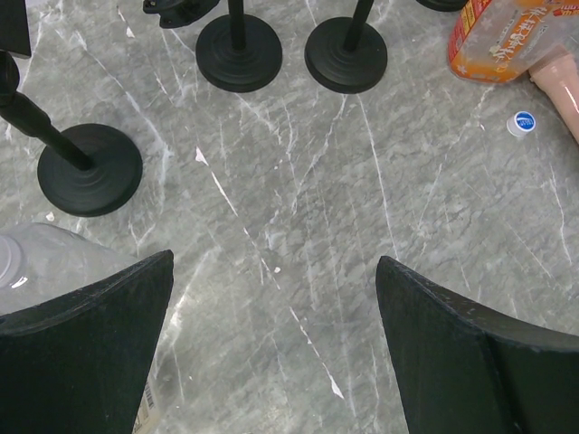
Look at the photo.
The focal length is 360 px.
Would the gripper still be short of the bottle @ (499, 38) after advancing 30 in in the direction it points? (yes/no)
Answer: no
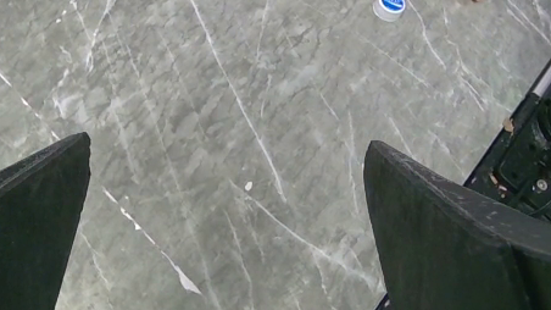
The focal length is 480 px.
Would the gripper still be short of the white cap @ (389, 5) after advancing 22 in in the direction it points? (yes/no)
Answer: no
